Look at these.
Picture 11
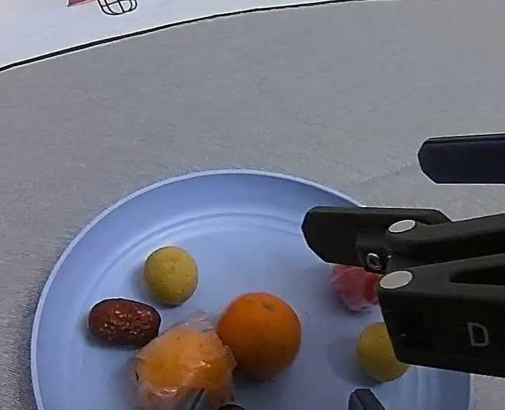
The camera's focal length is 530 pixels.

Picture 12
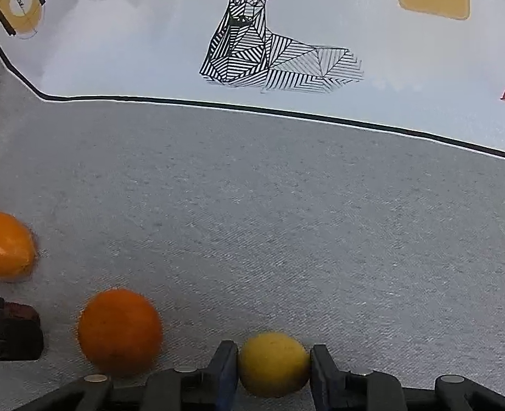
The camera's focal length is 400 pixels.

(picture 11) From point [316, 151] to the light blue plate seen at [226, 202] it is 9.2cm.
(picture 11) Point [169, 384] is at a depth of 19.3cm.
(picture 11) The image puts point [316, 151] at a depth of 35.1cm.
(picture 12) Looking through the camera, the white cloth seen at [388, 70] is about 29.5cm away.
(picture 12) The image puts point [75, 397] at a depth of 7.9cm.
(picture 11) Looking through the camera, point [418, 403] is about 23.3cm away.
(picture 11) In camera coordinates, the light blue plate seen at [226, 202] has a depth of 28.7cm.
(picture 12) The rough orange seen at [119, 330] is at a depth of 15.9cm.
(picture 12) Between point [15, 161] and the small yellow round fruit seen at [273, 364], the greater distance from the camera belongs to point [15, 161].
